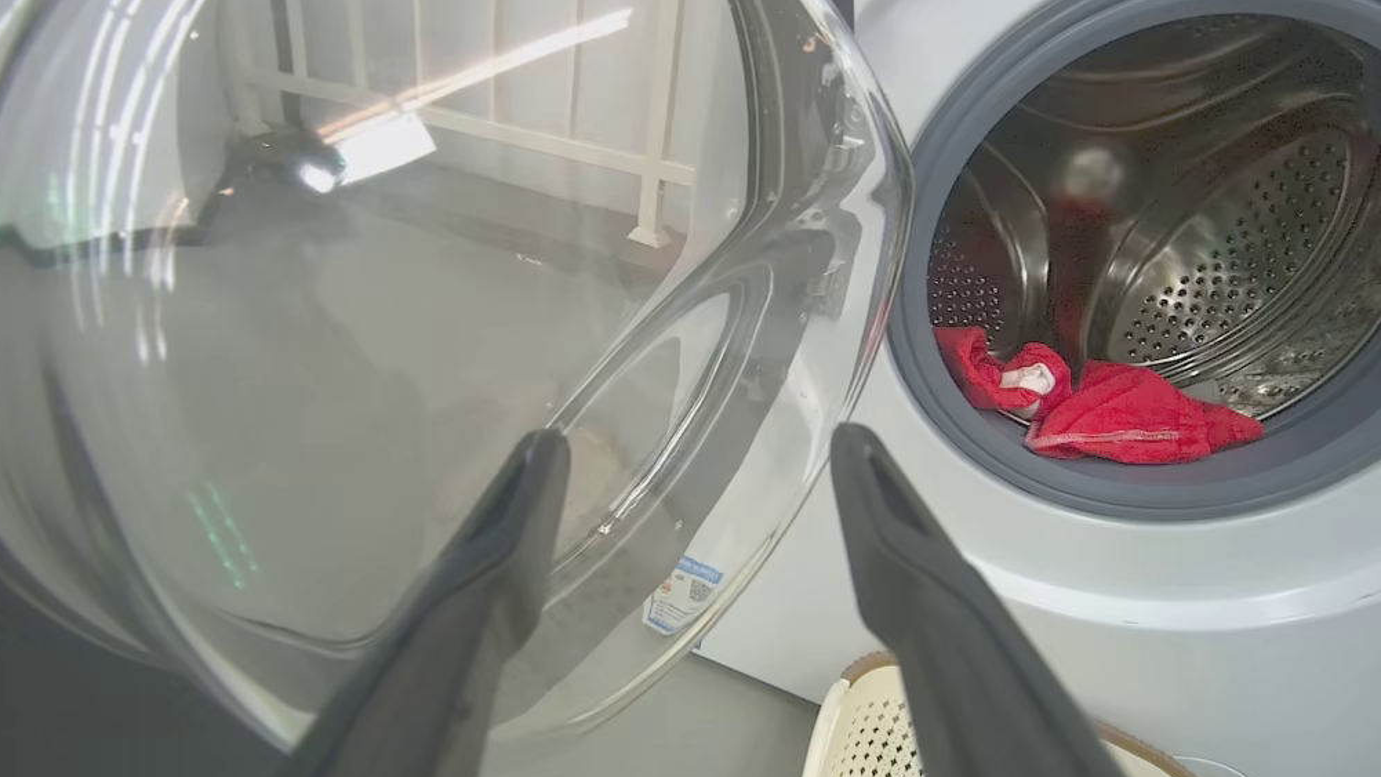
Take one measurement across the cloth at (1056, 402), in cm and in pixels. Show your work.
Physical span: about 19.4 cm
Edges: (955, 379), (1236, 444)
Span in the image = sqrt((1236 - 955)^2 + (444 - 379)^2) = 288 px
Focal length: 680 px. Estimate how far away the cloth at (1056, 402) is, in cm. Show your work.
Distance from the camera = focal length * physical span / span in the image = 680 * 19.4 / 288 = 45.8 cm
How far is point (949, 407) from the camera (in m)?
0.475
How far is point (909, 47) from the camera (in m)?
0.389
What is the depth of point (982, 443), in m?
0.480
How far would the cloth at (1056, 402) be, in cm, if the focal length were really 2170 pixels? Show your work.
Distance from the camera = focal length * physical span / span in the image = 2170 * 19.4 / 288 = 146.2 cm
